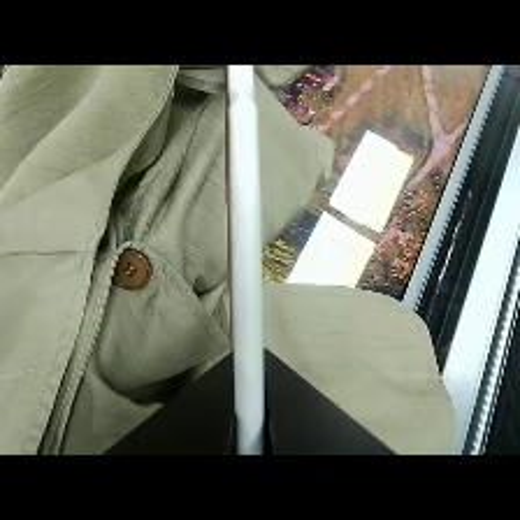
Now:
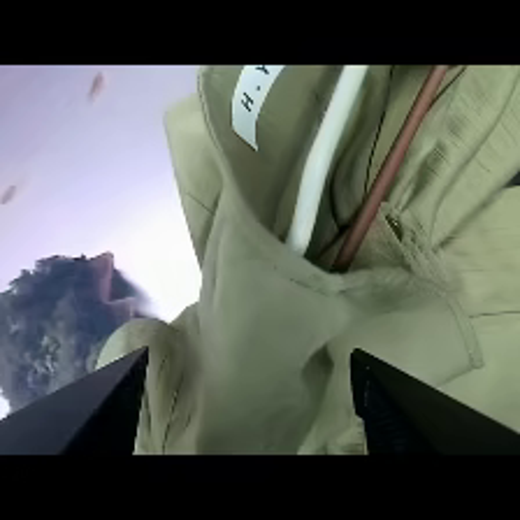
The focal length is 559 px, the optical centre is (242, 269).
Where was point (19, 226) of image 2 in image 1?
out of view
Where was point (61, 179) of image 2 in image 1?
out of view
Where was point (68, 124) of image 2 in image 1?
out of view
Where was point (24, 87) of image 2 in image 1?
out of view
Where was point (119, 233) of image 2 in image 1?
out of view
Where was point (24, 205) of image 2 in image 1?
out of view
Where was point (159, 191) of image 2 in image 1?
out of view
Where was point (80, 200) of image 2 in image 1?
out of view
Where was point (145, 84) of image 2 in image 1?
out of view
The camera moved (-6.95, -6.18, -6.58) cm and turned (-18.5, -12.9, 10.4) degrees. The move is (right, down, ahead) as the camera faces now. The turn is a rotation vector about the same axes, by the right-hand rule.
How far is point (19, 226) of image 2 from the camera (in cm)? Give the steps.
Same point in image 1: out of view, so can't triangulate
Estimated depth ≈ 32.3 cm
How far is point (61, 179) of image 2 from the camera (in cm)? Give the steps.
Same point in image 1: out of view, so can't triangulate
Estimated depth ≈ 32.7 cm
